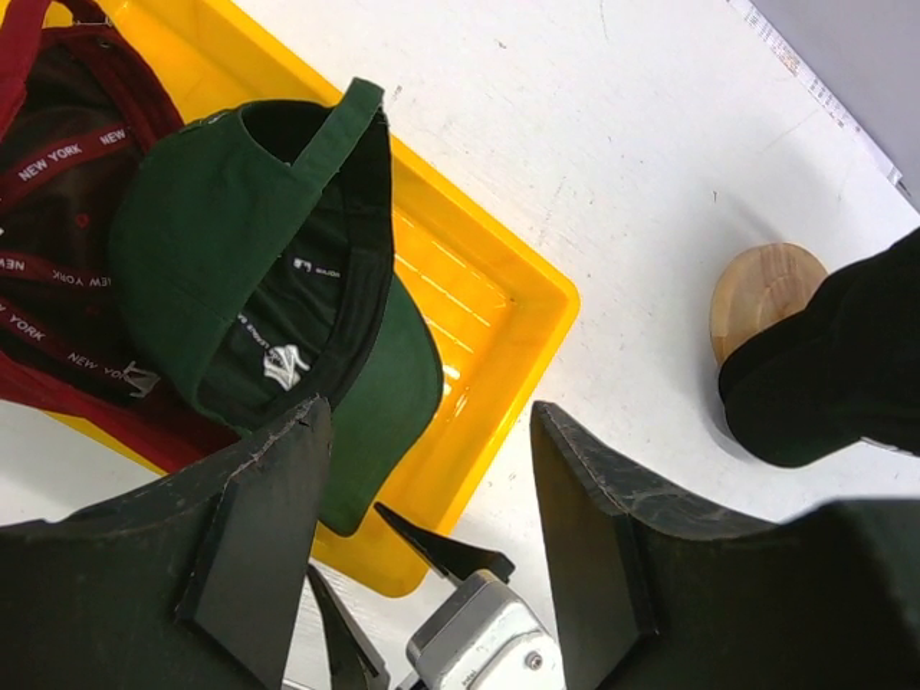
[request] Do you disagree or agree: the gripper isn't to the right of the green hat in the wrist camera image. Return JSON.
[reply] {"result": "disagree"}
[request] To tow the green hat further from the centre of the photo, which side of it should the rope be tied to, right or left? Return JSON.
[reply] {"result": "left"}
